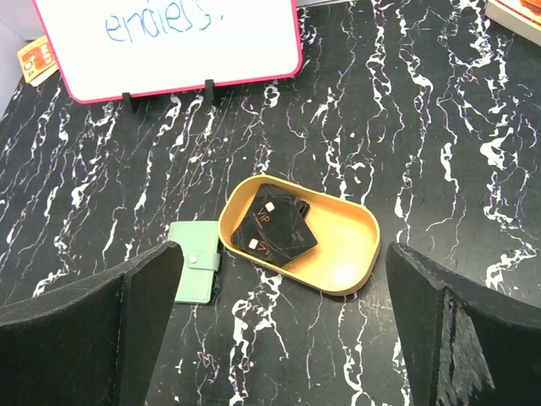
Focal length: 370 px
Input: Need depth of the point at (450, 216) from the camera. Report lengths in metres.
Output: It's roughly 0.406 metres from the lens.
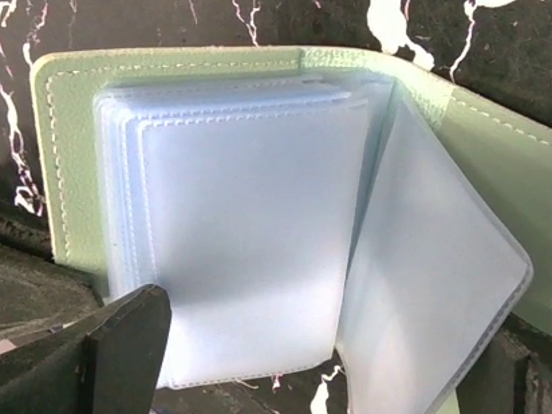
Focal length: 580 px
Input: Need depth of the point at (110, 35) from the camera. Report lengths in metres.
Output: It's roughly 0.217 metres from the lens.
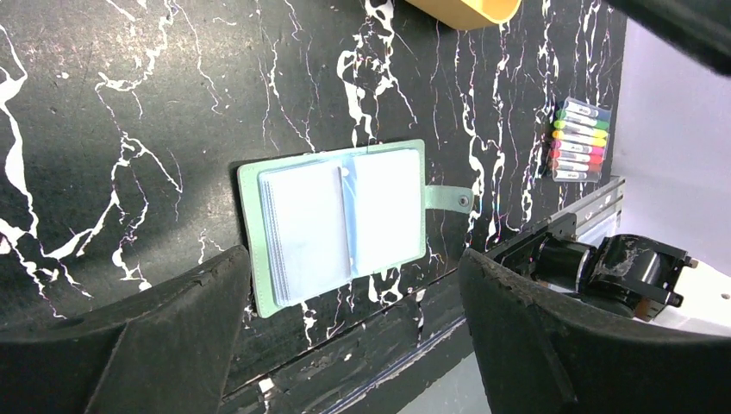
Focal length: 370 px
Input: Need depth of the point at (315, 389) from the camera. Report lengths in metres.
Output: It's roughly 0.305 metres from the lens.
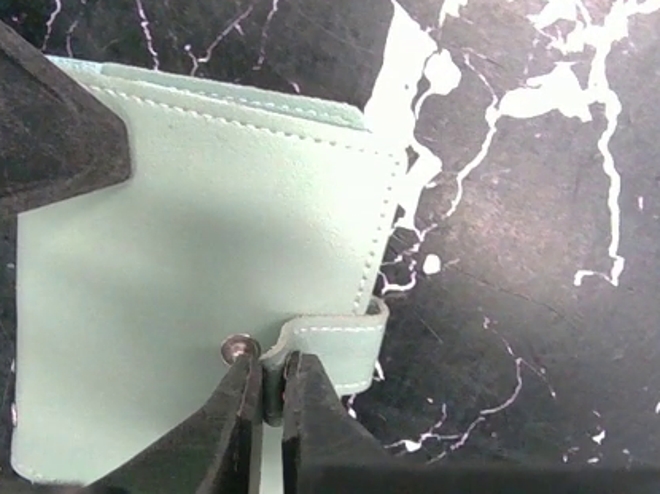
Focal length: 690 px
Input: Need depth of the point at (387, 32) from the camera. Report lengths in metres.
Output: It's roughly 0.146 metres from the lens.
